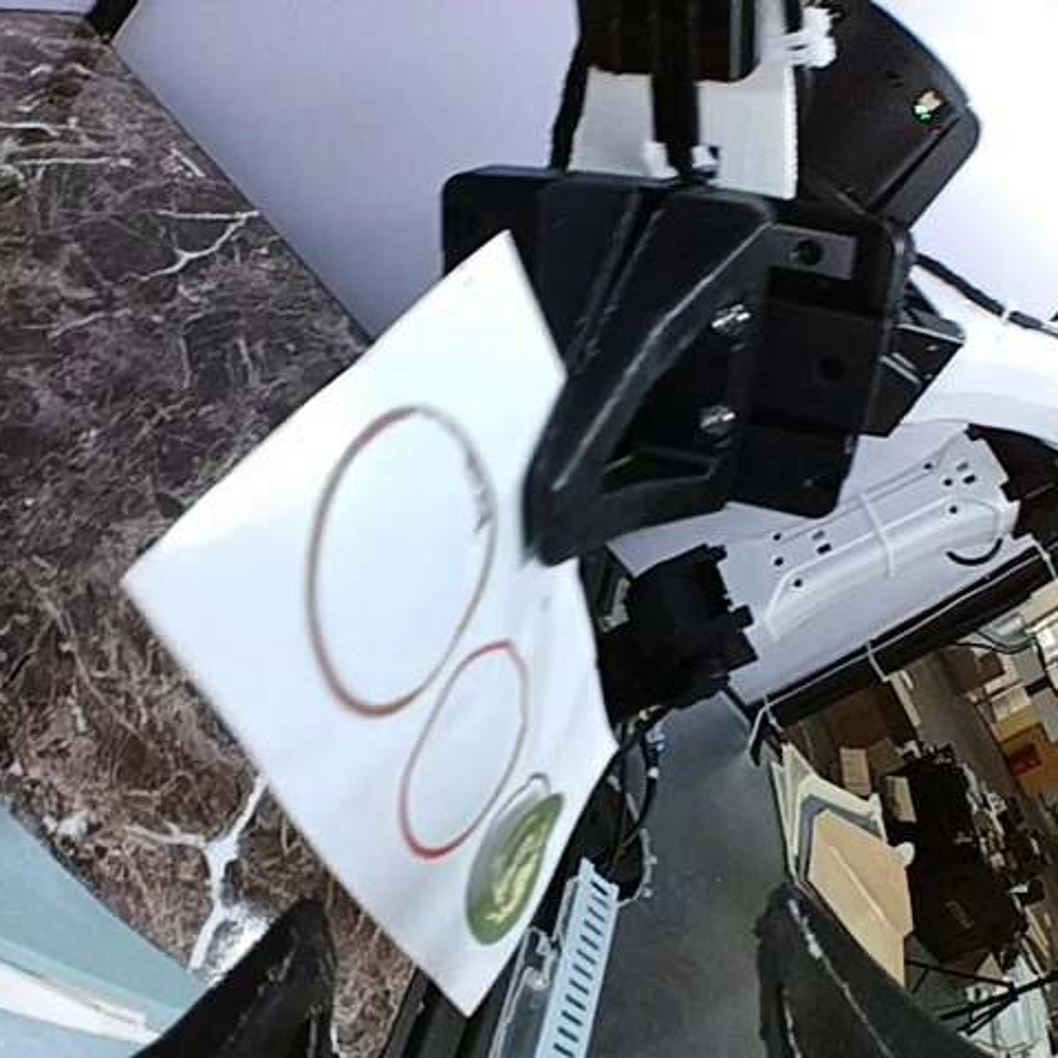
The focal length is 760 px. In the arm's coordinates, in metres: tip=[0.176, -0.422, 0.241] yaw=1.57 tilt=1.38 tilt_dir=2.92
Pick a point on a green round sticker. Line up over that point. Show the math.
Green round sticker: pixel (512, 867)
Where the gripper would land: (446, 961)
Error right in the image ≈ 0.010 m
Error up in the image ≈ 0.019 m
Image right, in the arm's axes = (cos(yaw), sin(yaw)) = (cos(1.57), sin(1.57)) = (0.001, 1.000)
Image up, in the arm's axes = (-sin(yaw), cos(yaw)) = (-1.000, 0.001)
Move = error right × image right + error up × image up = 0.010 × (0.001, 1.000) + 0.019 × (-1.000, 0.001) = (-0.019, 0.010) m
Target = tip + move = (0.176, -0.422) + (-0.019, 0.010) = (0.157, -0.412) m
Length of the move = √((-0.019)² + 0.010²) = 0.021 m
Lined up before the move (within 0.02 m)? 0.021 ≥ 0.02, so no
